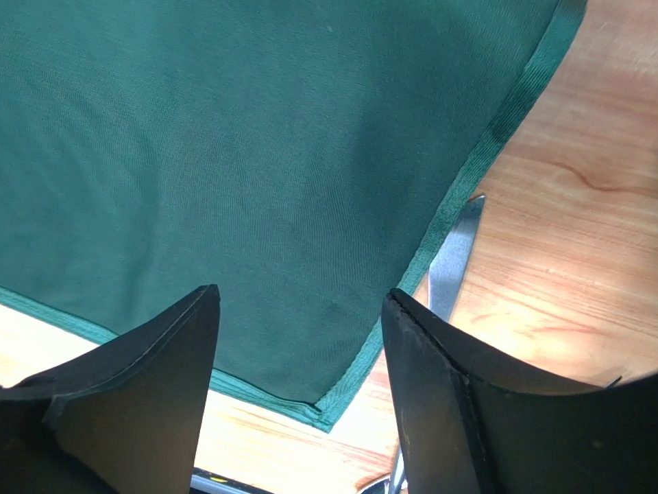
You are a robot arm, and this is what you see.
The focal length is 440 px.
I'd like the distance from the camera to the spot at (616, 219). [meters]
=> 0.177 m
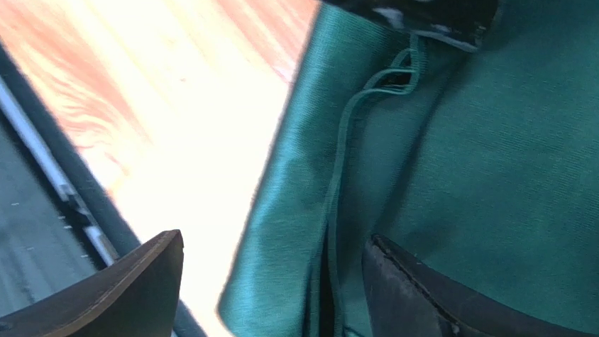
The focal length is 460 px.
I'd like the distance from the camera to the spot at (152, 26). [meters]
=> 0.215 m
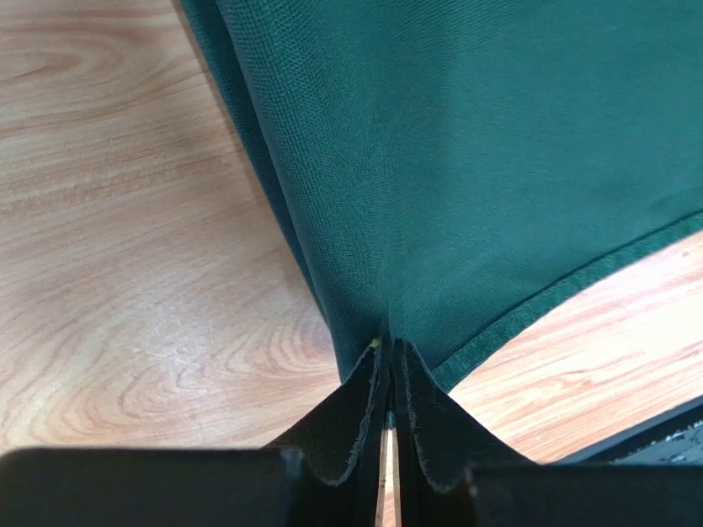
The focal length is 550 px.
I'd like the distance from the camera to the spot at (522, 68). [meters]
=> 0.129 m
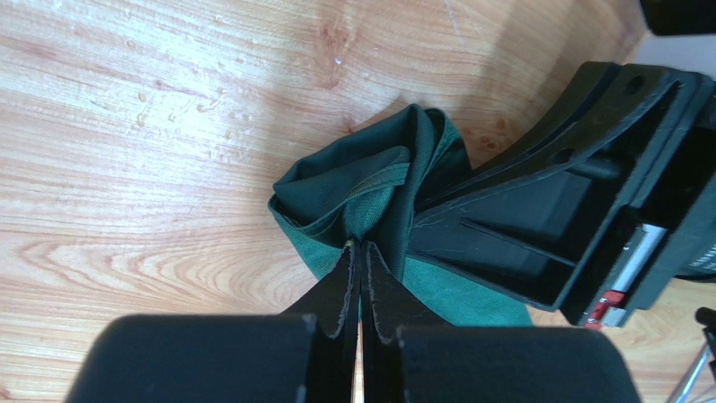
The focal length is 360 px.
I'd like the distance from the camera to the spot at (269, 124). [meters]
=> 0.155 m
